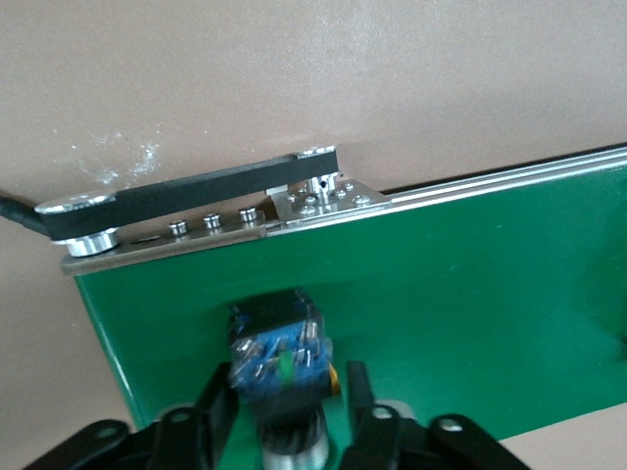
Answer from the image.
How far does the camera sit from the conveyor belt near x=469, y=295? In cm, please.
18.1
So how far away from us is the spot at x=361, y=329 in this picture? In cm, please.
17.6
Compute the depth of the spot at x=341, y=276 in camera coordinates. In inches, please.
6.5
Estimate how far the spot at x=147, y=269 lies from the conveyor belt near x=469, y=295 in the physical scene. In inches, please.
5.7
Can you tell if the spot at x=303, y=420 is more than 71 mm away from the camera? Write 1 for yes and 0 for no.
1
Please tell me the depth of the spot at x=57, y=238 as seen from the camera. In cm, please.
14.3
